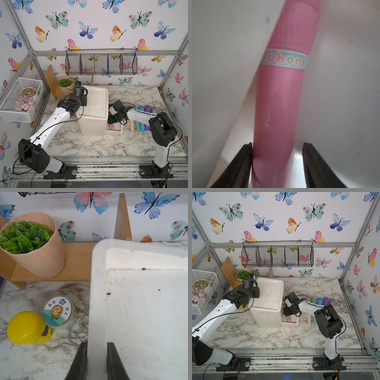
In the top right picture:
Operator: remaining gripper advance to the pale blue label near x=283, y=60, in centimetres?
Robot: 0.6
Operator: With depth held fixed, what translation aligns the gripper with the pale blue label near x=283, y=60, in centimetres? Positive means right and up.
Robot: (0.5, 7.1)
Operator: What is the up/down distance the TCP must travel in the tool frame to align with the pink microphone near x=279, y=92, in centimetres? Count up as positive.
Robot: 5.3
